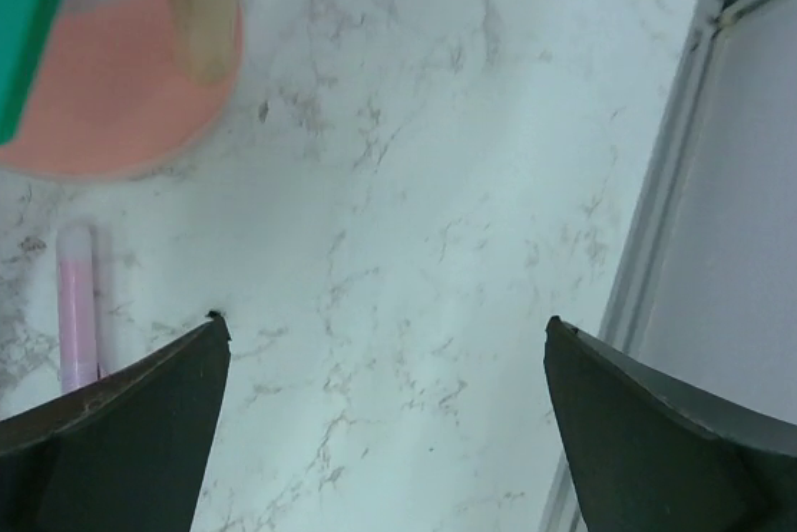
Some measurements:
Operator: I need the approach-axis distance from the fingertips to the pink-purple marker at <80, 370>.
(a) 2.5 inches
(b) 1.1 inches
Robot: (a) 2.5 inches
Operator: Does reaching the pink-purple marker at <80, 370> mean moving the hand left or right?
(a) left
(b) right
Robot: (a) left
